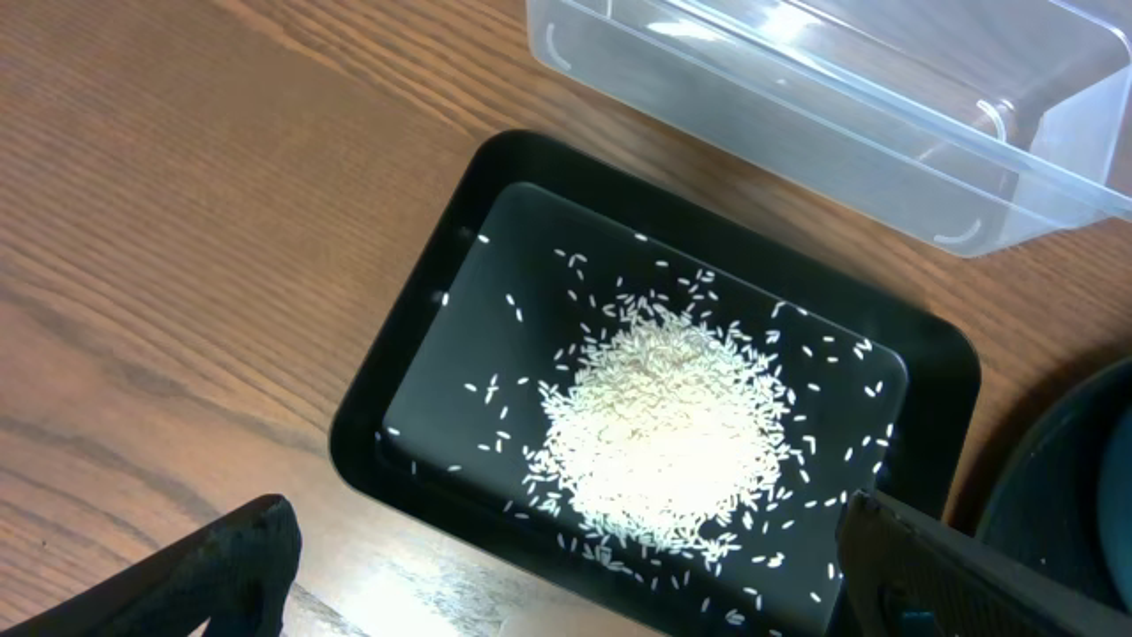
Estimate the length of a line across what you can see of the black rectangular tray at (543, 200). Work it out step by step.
Real span ≈ 24.5 cm
Edges: (404, 291), (837, 492)
Span in pixels = √((837 − 404)² + (492 − 291)²) = 477 px
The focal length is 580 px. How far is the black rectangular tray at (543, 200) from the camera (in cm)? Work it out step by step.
Depth = focal length × real span ÷ span in pixels = 580 × 24.5 ÷ 477 = 29.8 cm
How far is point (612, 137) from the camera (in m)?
0.331
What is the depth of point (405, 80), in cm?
32.8
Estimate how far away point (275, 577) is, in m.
0.088
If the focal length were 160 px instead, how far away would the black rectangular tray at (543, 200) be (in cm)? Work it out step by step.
Depth = focal length × real span ÷ span in pixels = 160 × 24.5 ÷ 477 = 8.2 cm
